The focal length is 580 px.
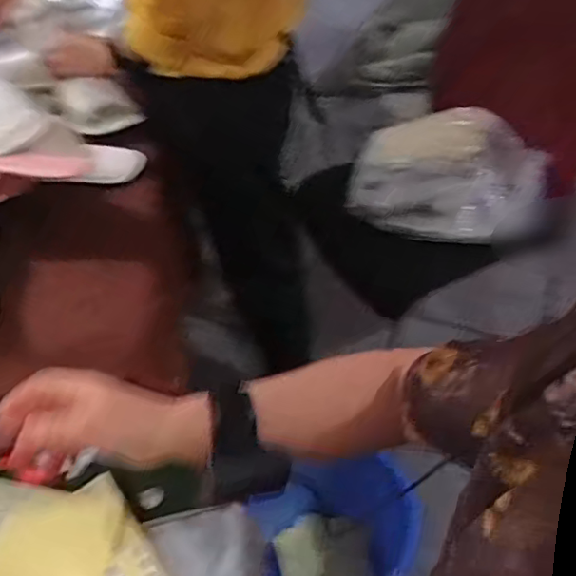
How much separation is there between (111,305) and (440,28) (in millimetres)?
1596

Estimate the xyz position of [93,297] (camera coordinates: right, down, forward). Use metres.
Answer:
(-0.213, 0.010, 0.632)

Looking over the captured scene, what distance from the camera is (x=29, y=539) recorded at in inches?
20.80

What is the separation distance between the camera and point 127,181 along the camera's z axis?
2.562 ft

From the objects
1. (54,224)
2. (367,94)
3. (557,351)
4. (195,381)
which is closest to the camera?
(557,351)

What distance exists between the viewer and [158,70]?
0.819 m

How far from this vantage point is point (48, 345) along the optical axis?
625 mm

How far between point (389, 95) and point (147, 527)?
184.7 centimetres

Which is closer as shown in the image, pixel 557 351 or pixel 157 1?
pixel 557 351

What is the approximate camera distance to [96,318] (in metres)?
0.632

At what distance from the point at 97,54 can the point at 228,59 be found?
0.214 m

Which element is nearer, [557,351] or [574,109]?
[557,351]

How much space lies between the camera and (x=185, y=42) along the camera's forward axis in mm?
732

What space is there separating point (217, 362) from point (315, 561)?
496mm

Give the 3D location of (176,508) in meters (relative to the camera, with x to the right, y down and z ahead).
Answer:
(-0.110, 0.218, 0.570)

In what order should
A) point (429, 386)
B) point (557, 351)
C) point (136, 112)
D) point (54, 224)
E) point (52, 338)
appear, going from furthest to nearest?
point (136, 112), point (54, 224), point (52, 338), point (429, 386), point (557, 351)

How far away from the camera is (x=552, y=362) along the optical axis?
1.160 ft

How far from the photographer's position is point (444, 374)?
1.450 ft

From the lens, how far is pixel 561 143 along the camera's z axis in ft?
3.623

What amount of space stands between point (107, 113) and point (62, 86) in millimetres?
78

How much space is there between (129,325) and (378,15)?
2.161m

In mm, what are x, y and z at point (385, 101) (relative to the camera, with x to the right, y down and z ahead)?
(354, -679, 2095)

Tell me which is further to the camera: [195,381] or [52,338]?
[195,381]
